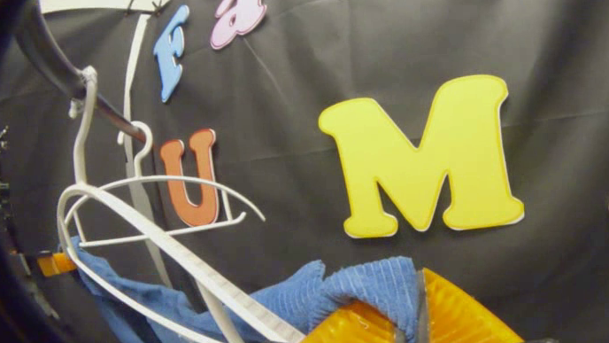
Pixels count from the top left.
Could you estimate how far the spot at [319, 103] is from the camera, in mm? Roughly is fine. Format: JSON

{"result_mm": 578}

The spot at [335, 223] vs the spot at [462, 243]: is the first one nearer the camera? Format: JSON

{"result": false}

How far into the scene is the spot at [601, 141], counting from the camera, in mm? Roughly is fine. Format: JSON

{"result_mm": 274}

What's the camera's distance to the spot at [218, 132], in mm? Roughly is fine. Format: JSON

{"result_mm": 747}

